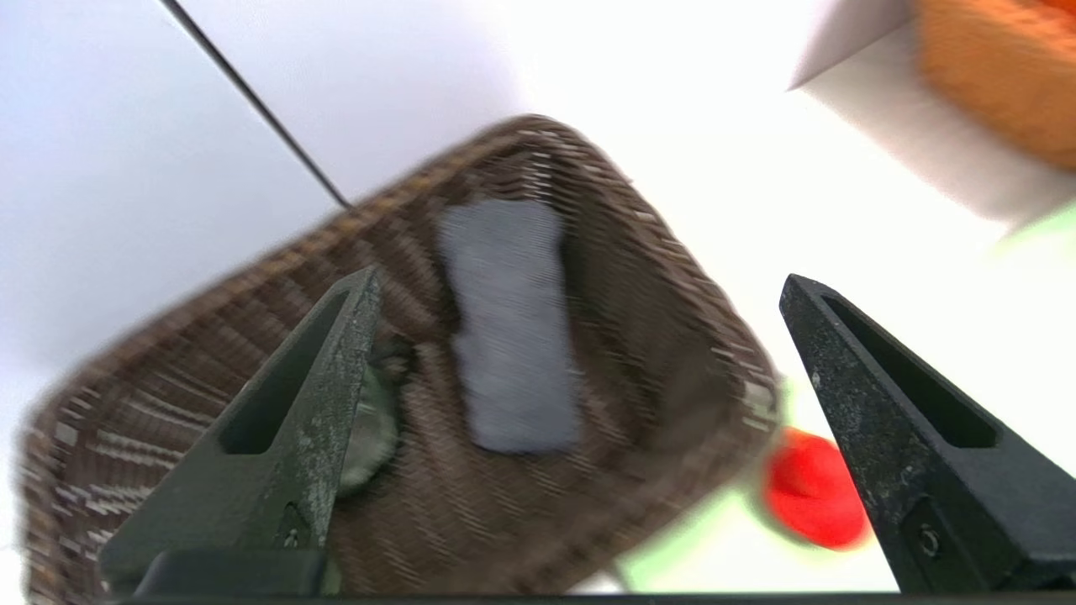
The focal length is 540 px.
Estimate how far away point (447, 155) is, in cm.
26.7
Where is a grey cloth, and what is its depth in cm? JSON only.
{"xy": [498, 234], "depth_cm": 27.0}
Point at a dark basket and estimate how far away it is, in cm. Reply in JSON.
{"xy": [476, 522], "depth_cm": 28.0}
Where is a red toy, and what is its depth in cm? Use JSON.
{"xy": [812, 498], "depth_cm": 23.9}
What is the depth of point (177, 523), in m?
0.062
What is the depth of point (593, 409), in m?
0.295
